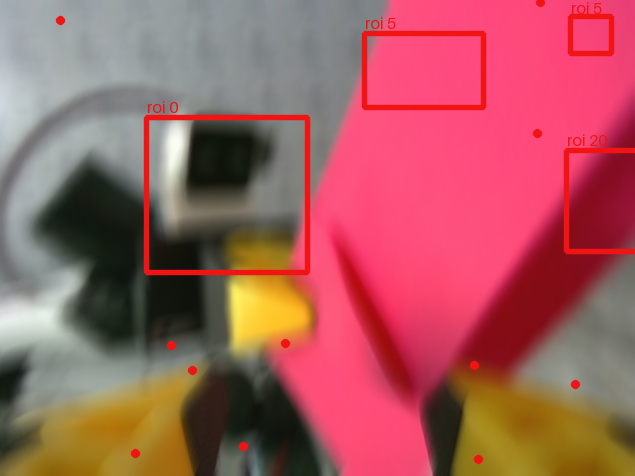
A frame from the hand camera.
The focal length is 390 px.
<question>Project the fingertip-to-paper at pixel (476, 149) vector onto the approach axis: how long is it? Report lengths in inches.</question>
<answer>0.3 inches</answer>
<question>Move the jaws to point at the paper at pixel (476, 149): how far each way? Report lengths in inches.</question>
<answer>right 1.2 inches and up 2.2 inches</answer>
